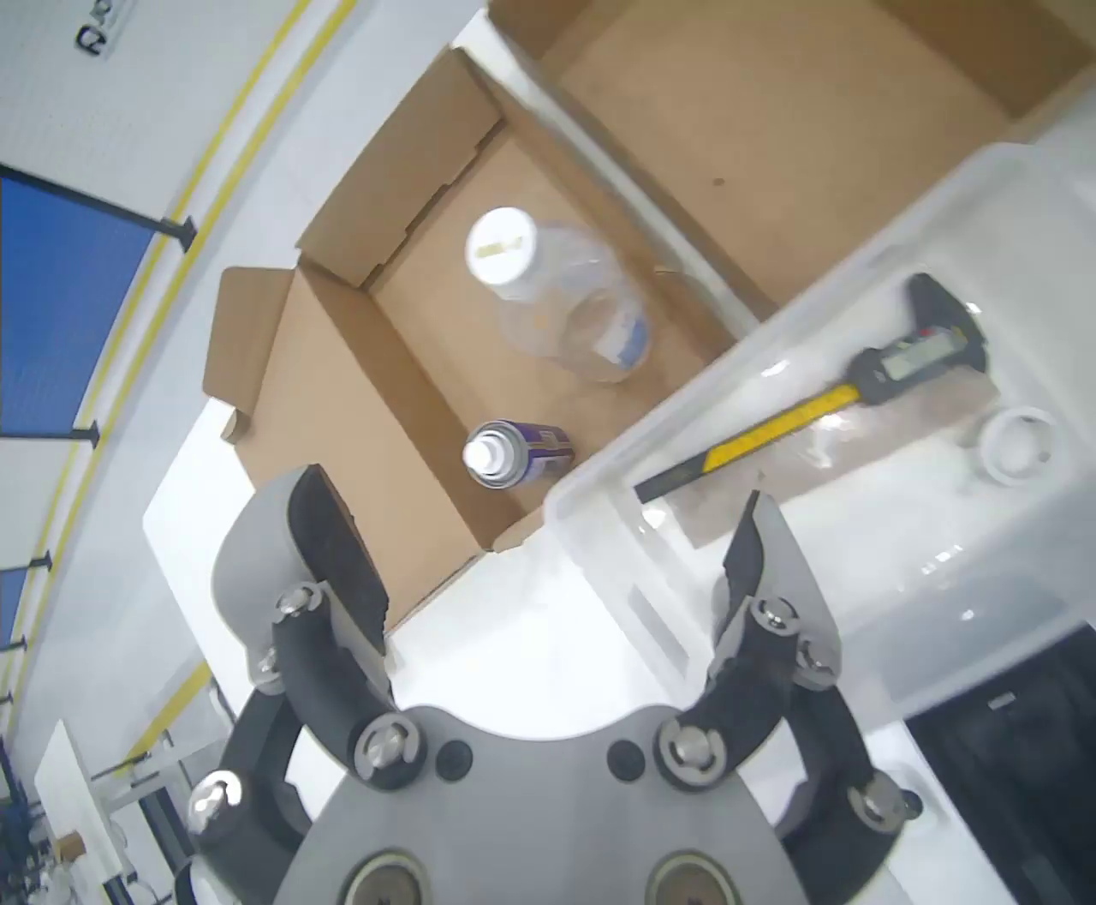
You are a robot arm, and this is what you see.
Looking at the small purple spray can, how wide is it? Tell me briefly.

About 4.2 cm across.

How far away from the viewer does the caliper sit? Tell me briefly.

Around 26.4 cm.

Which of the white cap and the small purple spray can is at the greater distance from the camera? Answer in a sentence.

The small purple spray can is the farther one.

